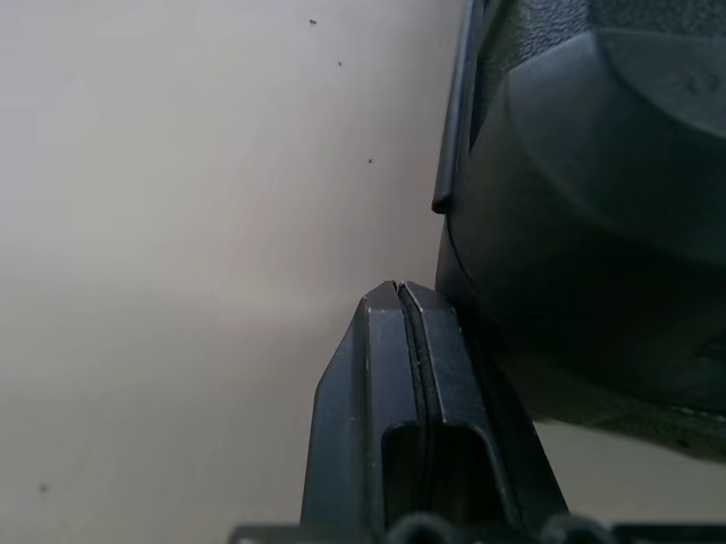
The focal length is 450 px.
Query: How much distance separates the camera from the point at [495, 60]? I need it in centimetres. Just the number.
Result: 7.8
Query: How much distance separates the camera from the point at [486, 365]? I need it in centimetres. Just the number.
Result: 6.8
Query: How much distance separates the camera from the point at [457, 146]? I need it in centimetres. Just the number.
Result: 8.4
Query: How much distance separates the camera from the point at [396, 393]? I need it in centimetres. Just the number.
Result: 6.1
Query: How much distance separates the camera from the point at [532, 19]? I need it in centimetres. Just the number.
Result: 7.2
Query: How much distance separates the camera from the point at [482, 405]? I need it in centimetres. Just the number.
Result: 6.1
